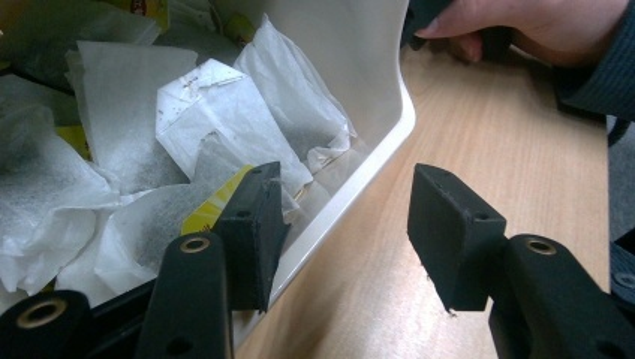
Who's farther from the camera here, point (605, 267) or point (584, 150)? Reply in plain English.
The farther one is point (584, 150).
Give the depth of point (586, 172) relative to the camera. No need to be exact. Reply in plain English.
I'd say 193mm.
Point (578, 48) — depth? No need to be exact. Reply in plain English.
Its depth is about 187mm.
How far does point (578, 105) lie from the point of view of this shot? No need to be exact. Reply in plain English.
Estimated at 201mm.
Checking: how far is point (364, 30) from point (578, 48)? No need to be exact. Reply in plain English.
It comes to 149mm.
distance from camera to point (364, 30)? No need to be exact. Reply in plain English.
About 123mm from the camera.
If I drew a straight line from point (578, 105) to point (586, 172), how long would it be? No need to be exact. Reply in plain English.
About 43mm, straight-line.
